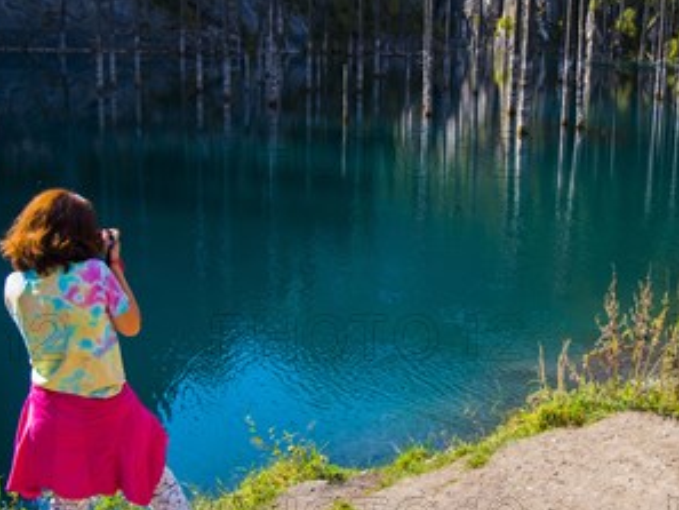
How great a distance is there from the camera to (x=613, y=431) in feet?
27.1

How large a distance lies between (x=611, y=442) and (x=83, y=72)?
58528mm

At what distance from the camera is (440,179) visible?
29.3 meters

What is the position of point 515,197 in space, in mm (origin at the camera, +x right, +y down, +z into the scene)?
(5045, -1637, 26362)

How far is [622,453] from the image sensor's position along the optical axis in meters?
7.60

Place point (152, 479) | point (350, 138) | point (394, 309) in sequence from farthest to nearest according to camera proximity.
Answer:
point (350, 138)
point (394, 309)
point (152, 479)

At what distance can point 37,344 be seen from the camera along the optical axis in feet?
15.6

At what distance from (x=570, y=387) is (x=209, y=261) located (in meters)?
9.85

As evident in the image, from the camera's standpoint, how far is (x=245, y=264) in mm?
20153

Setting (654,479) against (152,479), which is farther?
(654,479)

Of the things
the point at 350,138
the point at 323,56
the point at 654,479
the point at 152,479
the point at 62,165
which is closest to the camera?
the point at 152,479

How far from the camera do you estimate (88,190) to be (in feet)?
88.0

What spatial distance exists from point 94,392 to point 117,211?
20.1 m

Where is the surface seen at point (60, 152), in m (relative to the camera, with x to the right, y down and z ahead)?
(-9.46, -3.55, 33.01)

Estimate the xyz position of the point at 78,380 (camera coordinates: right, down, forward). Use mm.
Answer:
(-1272, 615, 4790)

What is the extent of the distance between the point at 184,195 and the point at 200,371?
13633 millimetres

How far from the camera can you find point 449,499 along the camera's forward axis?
278 inches

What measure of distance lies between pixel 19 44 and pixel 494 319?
62.5 m

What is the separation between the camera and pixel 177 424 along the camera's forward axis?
12.2 metres

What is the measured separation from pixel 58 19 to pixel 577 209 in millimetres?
55709

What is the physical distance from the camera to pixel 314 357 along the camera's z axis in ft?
47.9

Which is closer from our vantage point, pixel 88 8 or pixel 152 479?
pixel 152 479
